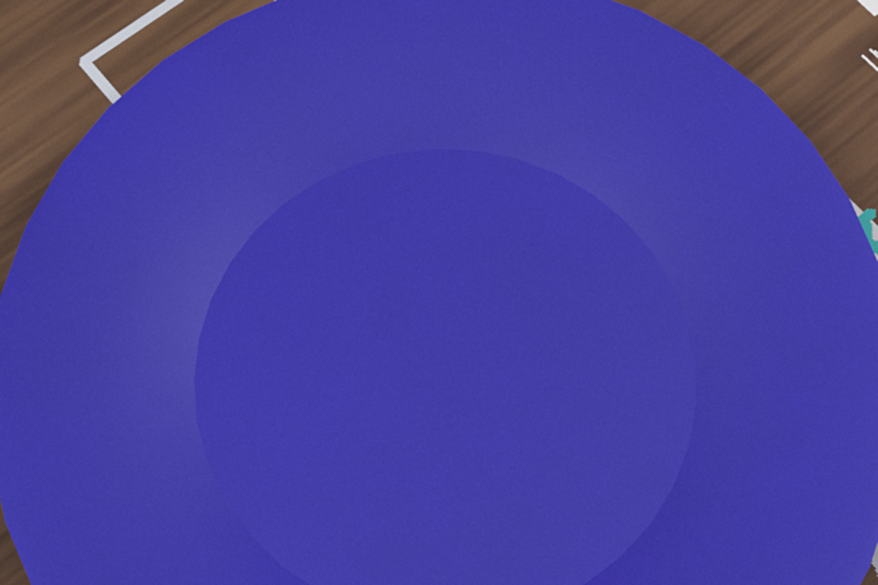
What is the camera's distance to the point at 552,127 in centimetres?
34.3

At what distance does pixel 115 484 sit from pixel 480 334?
8.0 centimetres

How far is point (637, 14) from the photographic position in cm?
34.6

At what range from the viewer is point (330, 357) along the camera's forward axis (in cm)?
32.6

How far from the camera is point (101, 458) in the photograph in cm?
31.1

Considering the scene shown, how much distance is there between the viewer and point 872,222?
34.3 centimetres

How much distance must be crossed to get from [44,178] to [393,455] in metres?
0.100

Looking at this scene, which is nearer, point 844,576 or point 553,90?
point 844,576

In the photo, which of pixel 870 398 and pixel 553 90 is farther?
pixel 553 90

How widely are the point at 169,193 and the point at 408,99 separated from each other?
5.5cm

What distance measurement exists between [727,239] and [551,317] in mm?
40

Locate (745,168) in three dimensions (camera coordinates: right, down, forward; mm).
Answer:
(65, -26, 334)

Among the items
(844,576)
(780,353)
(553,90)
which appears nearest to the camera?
(844,576)

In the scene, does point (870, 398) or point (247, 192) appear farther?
point (247, 192)

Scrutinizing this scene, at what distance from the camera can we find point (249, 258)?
13.18 inches

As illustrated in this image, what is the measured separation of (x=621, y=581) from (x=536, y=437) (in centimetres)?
3.4

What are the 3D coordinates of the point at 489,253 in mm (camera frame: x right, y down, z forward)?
(11, -8, 336)

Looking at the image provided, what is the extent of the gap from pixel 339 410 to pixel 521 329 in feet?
0.136

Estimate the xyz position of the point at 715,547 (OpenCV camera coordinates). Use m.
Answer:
(0.053, 0.049, 0.306)

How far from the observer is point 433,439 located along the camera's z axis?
0.320m

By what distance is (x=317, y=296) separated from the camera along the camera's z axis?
0.332 meters

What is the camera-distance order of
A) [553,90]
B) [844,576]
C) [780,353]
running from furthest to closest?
1. [553,90]
2. [780,353]
3. [844,576]

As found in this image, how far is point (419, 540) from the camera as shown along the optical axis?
312mm
